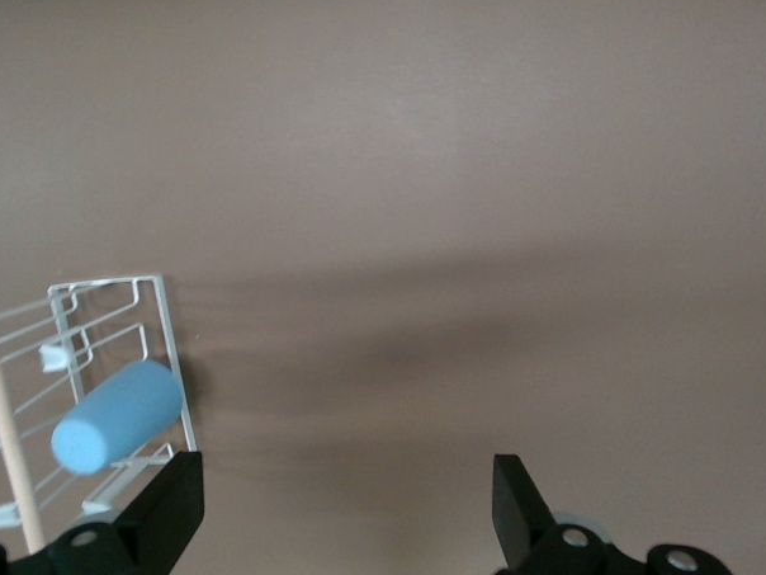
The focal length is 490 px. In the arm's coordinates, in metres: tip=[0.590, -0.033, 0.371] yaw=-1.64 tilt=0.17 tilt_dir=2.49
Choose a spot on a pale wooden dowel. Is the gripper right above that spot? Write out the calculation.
Pale wooden dowel: pixel (4, 436)
Where the gripper would land: (403, 254)
Gap right in the picture: about -0.325 m
Gap up in the picture: about -0.116 m
Picture right, in the arm's axes = (cos(yaw), sin(yaw)) = (cos(-1.64), sin(-1.64)) = (-0.069, -0.998)
Picture up, in the arm's axes = (-sin(yaw), cos(yaw)) = (0.998, -0.069)
Move = gap right * picture right + gap up * picture up = -0.325 * (-0.069, -0.998) + (-0.116) * (0.998, -0.069) = (-0.093, 0.332) m
New position = tip + move = (0.590, -0.033) + (-0.093, 0.332) = (0.497, 0.299) m
Length of the move = sqrt((-0.093)^2 + 0.332^2) = 0.345 m
Lined up (within 0.02 m)? 0.345 >= 0.02, so no
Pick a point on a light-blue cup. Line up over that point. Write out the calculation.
Light-blue cup: pixel (118, 416)
Where the gripper would land: (403, 254)
Gap right in the picture: about -0.270 m
Gap up in the picture: about -0.134 m
Picture right, in the arm's axes = (cos(yaw), sin(yaw)) = (cos(-1.64), sin(-1.64)) = (-0.069, -0.998)
Picture up, in the arm's axes = (-sin(yaw), cos(yaw)) = (0.998, -0.069)
Move = gap right * picture right + gap up * picture up = -0.270 * (-0.069, -0.998) + (-0.134) * (0.998, -0.069) = (-0.115, 0.279) m
New position = tip + move = (0.590, -0.033) + (-0.115, 0.279) = (0.475, 0.246) m
Length of the move = sqrt((-0.115)^2 + 0.279^2) = 0.302 m
Lined up before the move (within 0.02 m)? 0.302 >= 0.02, so no
